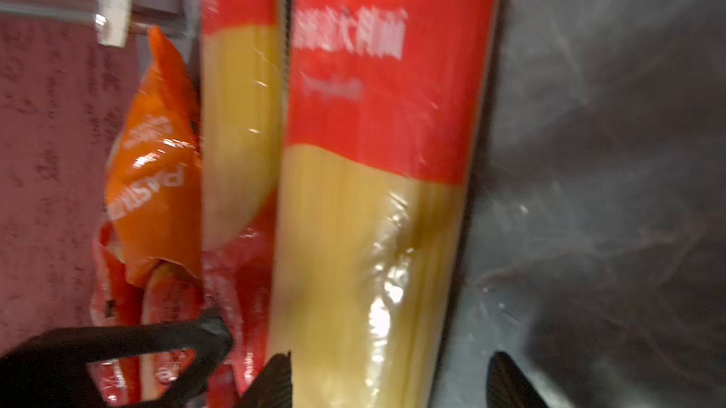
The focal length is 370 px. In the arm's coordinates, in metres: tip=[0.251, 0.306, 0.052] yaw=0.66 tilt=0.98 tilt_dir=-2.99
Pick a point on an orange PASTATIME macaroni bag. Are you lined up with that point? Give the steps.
Orange PASTATIME macaroni bag: pixel (155, 164)
Where the gripper would land, going straight down: (471, 331)
Error right in the picture ~ -0.257 m
Error up in the picture ~ 0.041 m
Picture right, in the arm's axes = (cos(yaw), sin(yaw)) = (cos(0.66), sin(0.66)) = (0.790, 0.613)
Picture up, in the arm's axes = (-sin(yaw), cos(yaw)) = (-0.613, 0.790)
Move = error right * picture right + error up * picture up = -0.257 * (0.790, 0.613) + 0.041 * (-0.613, 0.790) = (-0.228, -0.125) m
New position = tip + move = (0.251, 0.306) + (-0.228, -0.125) = (0.023, 0.181) m
Distance to move = sqrt((-0.228)**2 + (-0.125)**2) = 0.260 m
Lined up (within 0.02 m)? 0.260 >= 0.02, so no
